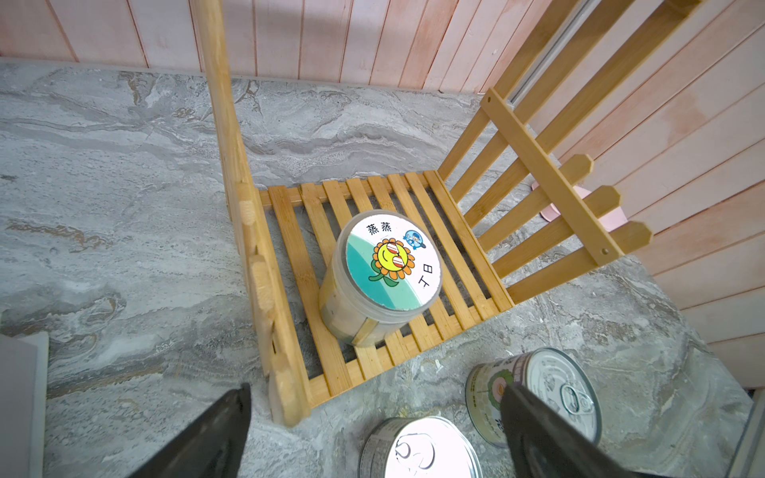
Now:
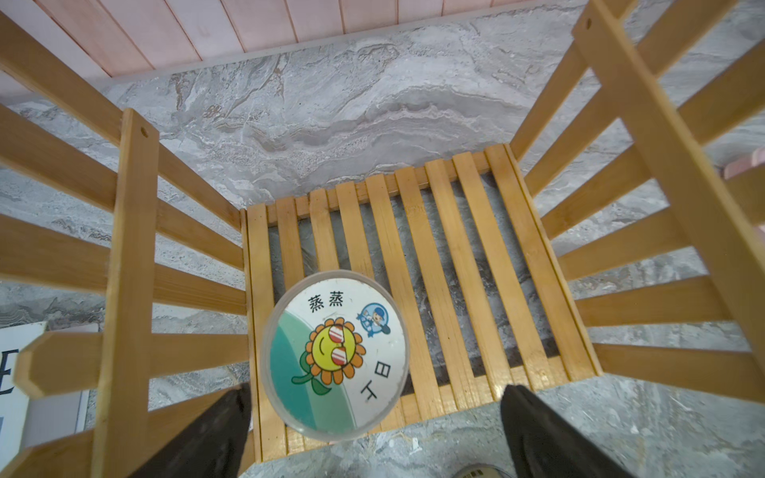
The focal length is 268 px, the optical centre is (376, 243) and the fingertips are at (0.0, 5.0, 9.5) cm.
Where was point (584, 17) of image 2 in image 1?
[486, 96]
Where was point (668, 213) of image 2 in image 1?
[538, 189]
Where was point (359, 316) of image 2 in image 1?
[404, 237]
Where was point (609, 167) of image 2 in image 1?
[504, 174]
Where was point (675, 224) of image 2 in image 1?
[542, 194]
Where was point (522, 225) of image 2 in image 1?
[454, 219]
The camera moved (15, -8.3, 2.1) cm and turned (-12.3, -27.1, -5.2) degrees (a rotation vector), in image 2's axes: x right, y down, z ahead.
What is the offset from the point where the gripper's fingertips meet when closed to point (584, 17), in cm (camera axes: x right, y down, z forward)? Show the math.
Same point in image 1: (486, 96)
Lens distortion: small
Corrected for the turn = (486, 96) rotated by (12.3, 27.1, 5.2) degrees = (778, -72)
Disparity in x = 778 - 584 = 194 px
Pixels from centre = 778 - 376 = 402 px
Depth = (focal length * move right - pixels from centre * move ahead) / disparity = (268 * 15 - 402 * 2.1) / 194 = (4020 - 844.2) / 194 = 3175.8 / 194 = 16.4 cm
Right of the camera: about 12.8 cm
Down from the camera: about -13.0 cm
Offset = (right, down, depth) - fingertips = (12.8, -13.0, 16.4) - (0.0, 5.0, 9.5) = (12.8, -18.0, 6.9) cm
Would the fingertips close on that exact spot? no
